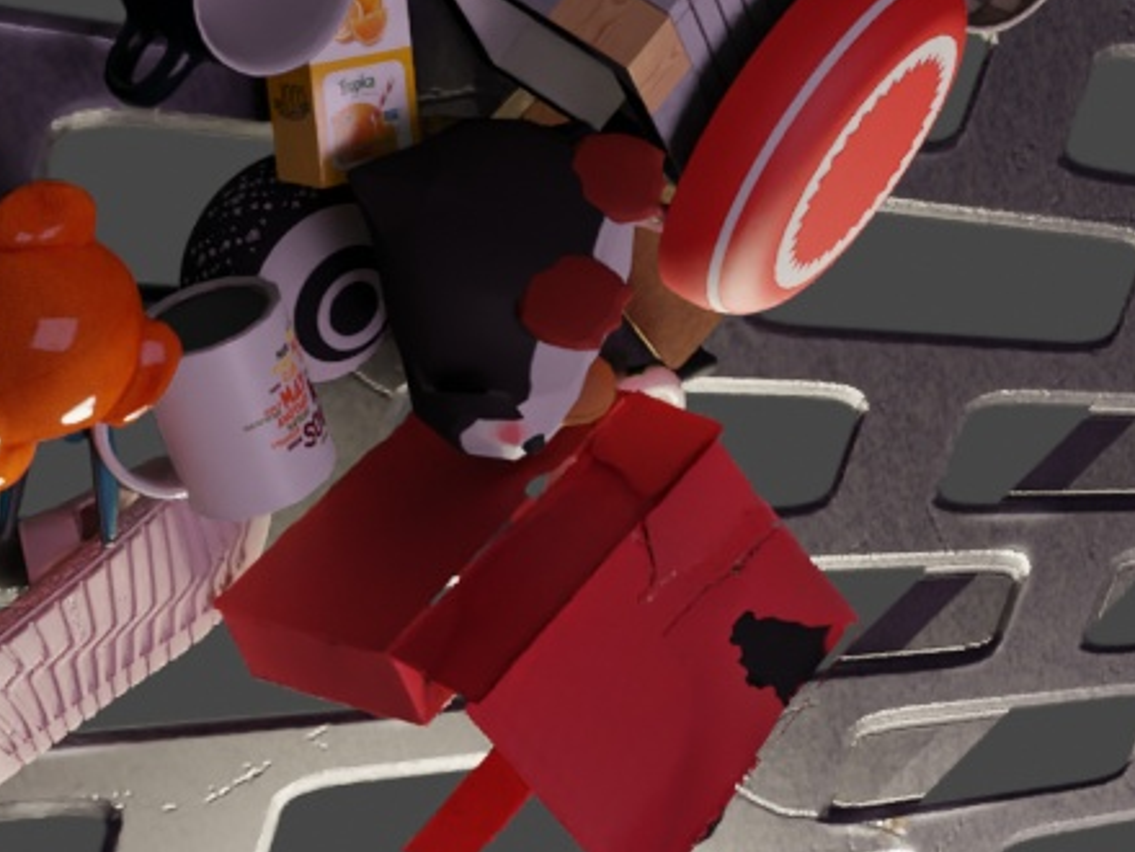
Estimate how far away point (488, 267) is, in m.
1.07
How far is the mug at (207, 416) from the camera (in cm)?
110.2
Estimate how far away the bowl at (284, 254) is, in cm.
116.5
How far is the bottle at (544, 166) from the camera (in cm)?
120.7
